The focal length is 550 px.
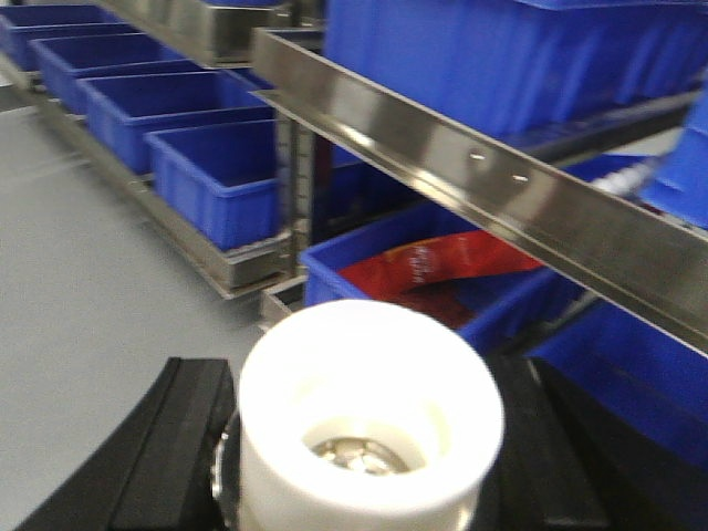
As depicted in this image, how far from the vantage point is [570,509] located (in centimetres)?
7.9

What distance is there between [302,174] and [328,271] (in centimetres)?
22.8

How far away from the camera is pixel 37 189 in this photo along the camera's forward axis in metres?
1.997

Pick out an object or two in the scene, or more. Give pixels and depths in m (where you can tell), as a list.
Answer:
- red packet (441,266): 1.274 m
- blue box (331,266)
- valve (372,414): 0.104 m

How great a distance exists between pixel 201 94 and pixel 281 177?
0.861 m

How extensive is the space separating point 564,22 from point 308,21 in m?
0.519

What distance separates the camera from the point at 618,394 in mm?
1004

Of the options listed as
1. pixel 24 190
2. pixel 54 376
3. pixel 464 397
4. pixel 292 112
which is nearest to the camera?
pixel 464 397

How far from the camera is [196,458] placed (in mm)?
86

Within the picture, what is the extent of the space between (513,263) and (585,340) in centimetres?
29.9

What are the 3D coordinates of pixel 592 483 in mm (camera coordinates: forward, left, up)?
(83, -36, -35)

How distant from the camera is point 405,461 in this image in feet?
0.323

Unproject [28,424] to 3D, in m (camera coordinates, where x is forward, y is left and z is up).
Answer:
(1.244, 0.725, -0.389)

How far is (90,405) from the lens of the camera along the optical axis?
1.294m

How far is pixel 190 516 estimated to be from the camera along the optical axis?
3.04 inches

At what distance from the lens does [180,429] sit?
9.2cm

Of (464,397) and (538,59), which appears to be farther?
(538,59)

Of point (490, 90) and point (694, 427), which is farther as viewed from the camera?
point (694, 427)
